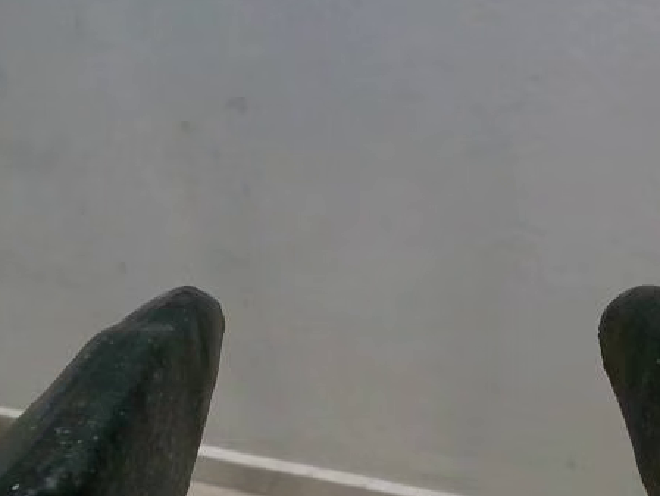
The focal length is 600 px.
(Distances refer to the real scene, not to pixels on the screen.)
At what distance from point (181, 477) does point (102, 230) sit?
812 mm

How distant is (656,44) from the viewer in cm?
51.2

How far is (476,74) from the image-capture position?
1.894 ft

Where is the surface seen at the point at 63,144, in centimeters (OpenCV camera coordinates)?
(-34.7, -13.4, 80.6)

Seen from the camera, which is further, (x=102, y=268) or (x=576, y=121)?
(x=102, y=268)

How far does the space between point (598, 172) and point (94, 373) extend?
1.947 ft

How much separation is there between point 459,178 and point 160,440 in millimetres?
588

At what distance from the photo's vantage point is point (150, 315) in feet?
0.28

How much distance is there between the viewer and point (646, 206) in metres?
0.58

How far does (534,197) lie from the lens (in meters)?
0.61

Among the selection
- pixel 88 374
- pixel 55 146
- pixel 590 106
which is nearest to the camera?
pixel 88 374

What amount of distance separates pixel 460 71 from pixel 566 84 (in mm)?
100

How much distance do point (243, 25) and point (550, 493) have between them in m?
0.72

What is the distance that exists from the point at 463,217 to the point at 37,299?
0.67 m

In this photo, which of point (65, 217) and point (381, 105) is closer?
point (381, 105)

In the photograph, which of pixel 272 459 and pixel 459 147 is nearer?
pixel 459 147

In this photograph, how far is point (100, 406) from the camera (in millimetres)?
64

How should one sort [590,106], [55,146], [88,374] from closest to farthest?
[88,374] < [590,106] < [55,146]

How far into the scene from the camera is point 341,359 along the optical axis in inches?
31.59

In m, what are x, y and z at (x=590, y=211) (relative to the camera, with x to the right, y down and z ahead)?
(0.266, -0.038, 0.598)

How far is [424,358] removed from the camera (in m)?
0.76

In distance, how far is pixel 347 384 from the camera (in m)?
0.82

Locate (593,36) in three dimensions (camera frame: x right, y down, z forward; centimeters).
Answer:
(23.4, -18.8, 52.7)
